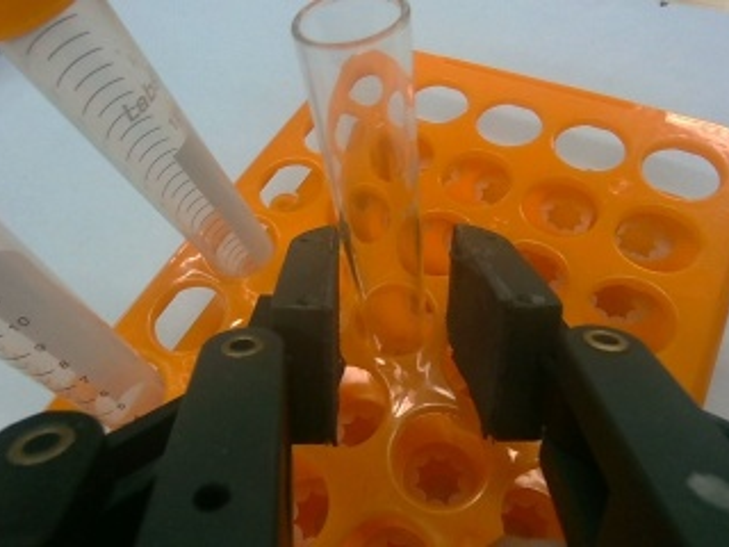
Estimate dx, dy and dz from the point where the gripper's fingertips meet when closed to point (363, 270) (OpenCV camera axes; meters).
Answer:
(-0.008, -0.007, -0.026)

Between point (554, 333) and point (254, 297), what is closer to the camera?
point (554, 333)

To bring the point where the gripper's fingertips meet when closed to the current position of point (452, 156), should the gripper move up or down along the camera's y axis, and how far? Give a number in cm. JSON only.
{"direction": "up", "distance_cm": 3.9}

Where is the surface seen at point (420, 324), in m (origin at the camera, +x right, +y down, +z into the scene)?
(0.012, 0.011, 0.103)

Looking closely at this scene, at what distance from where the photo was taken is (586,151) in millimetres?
167

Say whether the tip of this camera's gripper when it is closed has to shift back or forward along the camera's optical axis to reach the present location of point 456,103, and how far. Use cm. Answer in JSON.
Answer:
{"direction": "forward", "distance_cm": 5.2}

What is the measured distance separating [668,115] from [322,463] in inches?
4.93

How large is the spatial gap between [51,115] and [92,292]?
120 millimetres

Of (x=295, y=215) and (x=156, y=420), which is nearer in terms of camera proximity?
(x=156, y=420)

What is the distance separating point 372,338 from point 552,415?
43 millimetres

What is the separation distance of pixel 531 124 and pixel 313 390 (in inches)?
4.29

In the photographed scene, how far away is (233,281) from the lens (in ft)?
0.406

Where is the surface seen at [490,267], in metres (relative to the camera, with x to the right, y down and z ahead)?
(0.021, -0.001, 0.082)

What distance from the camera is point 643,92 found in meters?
0.202

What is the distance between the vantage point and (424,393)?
10.3cm

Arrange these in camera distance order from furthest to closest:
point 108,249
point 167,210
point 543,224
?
point 108,249 > point 543,224 > point 167,210

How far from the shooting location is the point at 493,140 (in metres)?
0.145

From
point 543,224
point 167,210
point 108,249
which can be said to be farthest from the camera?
point 108,249

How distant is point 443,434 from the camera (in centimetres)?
10.1

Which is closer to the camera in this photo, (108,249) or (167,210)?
(167,210)

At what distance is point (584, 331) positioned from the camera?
0.241ft

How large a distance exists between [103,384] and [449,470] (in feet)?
0.228

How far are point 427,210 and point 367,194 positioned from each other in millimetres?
55

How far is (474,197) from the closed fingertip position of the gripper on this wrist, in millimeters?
38

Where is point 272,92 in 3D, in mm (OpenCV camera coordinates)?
(-44, -86, 234)

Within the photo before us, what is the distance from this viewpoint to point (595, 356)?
0.222 feet

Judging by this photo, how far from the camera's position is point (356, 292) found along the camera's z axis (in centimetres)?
9.3
